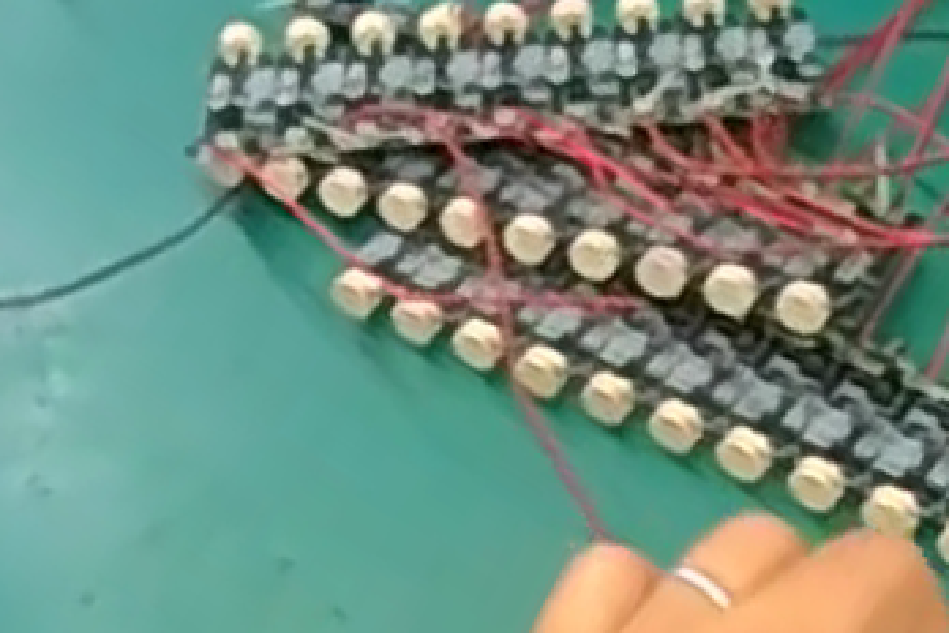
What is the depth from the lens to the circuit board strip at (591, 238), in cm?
44.3
